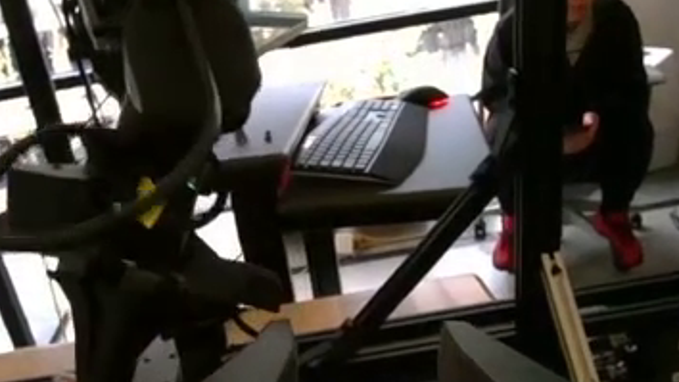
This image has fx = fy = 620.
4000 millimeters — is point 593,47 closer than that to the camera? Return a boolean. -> true
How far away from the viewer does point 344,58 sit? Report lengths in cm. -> Somewhere near 333.8 centimeters.
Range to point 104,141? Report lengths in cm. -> 33.9 centimeters from the camera.
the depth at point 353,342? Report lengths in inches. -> About 25.5 inches.
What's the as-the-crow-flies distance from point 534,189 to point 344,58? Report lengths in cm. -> Roughly 282.2 centimeters in a straight line.
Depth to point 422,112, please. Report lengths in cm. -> 133.0 centimeters.
